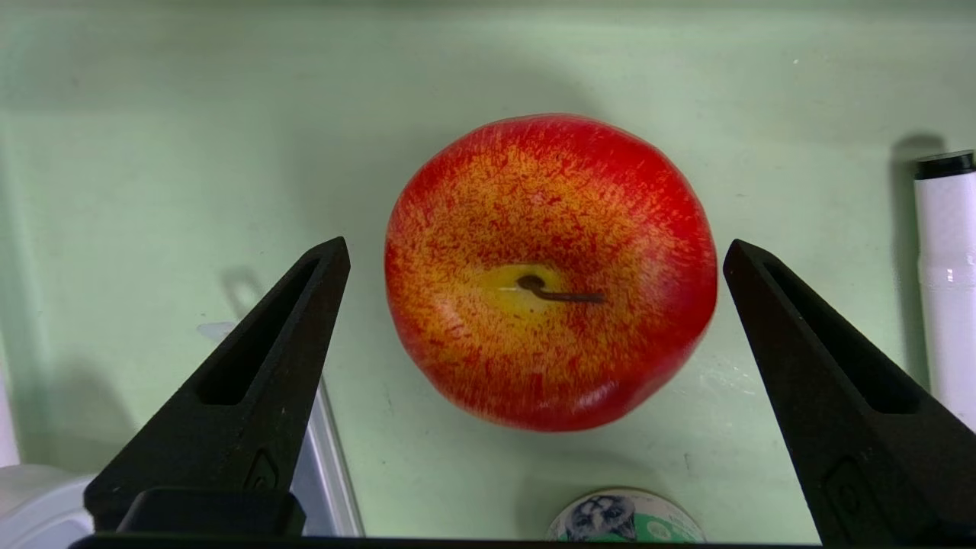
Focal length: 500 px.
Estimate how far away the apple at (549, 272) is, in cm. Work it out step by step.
True size ≈ 7.1 cm
Opposite edges: (386, 286), (715, 259)
Apparent size = √((715 - 386)² + (286 - 259)²) = 330 px
Distance from the camera = focal length · true size / apparent size = 500 · 7.1 / 330 = 10.8 cm
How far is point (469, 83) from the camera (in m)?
0.161
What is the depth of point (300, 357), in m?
0.091
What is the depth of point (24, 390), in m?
0.216
